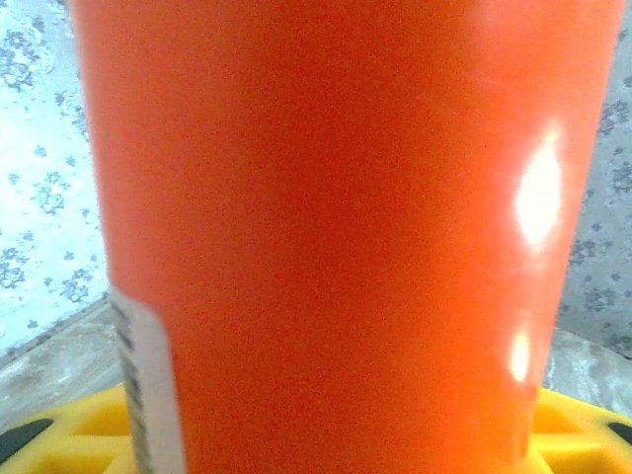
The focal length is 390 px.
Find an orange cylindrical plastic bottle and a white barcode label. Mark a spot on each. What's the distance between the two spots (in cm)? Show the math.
Orange cylindrical plastic bottle: pixel (341, 183), depth ≈ 4.1 cm
White barcode label: pixel (143, 343), depth ≈ 4.8 cm
Difference across the image ≈ 3.1 cm
Depth difference = 4.8 - 4.1 = 0.7 cm
Distance = √(difference across the image² + depth difference²) = √(3.1² + 0.7²) = 3.2 cm
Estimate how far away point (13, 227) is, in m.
0.384
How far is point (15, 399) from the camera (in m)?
0.384
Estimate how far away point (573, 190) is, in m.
0.047
